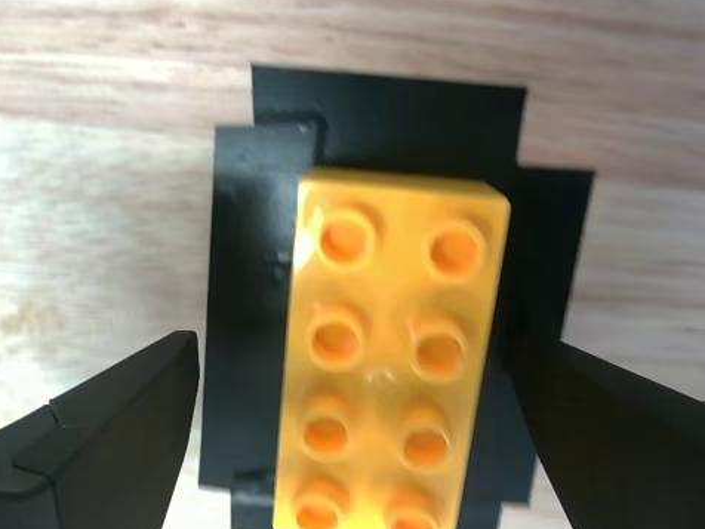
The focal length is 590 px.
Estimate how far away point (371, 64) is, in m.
0.108
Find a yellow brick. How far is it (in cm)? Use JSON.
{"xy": [399, 252], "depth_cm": 9.3}
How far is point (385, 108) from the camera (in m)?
0.109
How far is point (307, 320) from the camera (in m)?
0.097
